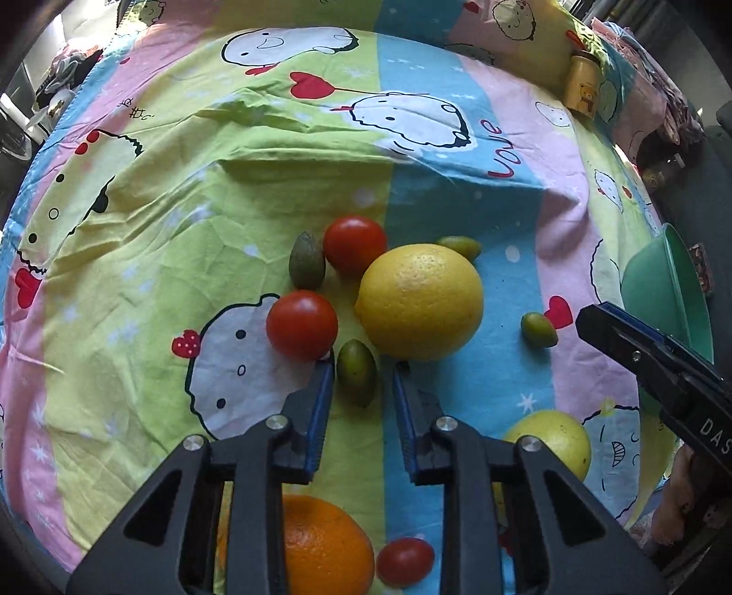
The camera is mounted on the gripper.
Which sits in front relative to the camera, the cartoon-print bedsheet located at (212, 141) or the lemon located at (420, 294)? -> The lemon
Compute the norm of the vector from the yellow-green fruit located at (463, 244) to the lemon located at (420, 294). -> 6.8cm
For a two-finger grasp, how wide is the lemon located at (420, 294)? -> 5.4cm
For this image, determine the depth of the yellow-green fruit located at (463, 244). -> 15.5cm
